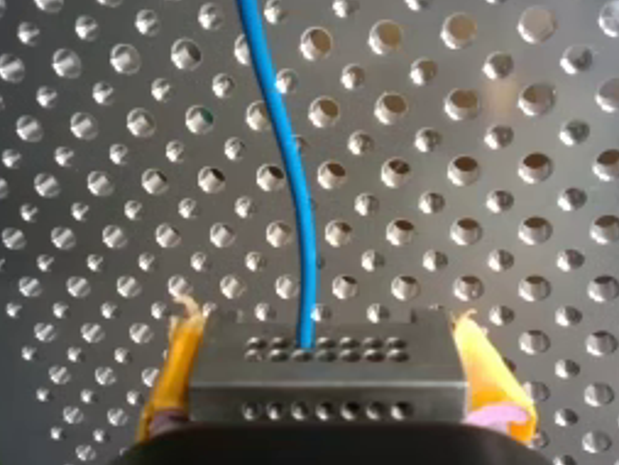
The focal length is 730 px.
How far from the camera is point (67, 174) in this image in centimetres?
25.0

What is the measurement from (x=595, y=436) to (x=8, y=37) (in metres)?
0.233

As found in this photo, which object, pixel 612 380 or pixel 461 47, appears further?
pixel 612 380

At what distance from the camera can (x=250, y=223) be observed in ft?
0.797

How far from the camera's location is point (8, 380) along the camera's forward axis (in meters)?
0.301

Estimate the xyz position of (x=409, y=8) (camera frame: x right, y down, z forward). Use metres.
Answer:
(0.027, -0.061, 0.202)

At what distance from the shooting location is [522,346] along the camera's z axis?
0.795 ft

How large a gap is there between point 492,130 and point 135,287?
0.138 metres

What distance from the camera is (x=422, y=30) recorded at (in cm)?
20.4

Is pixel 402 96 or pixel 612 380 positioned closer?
pixel 402 96

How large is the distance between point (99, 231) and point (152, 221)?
22 mm

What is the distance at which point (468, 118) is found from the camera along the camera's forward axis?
212 millimetres

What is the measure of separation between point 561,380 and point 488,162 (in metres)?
0.081

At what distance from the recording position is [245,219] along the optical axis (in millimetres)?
242

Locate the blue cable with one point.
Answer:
[285, 130]

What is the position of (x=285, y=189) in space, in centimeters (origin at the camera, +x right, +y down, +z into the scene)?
(-0.8, -1.4, 23.4)

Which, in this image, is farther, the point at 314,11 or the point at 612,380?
the point at 612,380

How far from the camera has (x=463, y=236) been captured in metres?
0.231
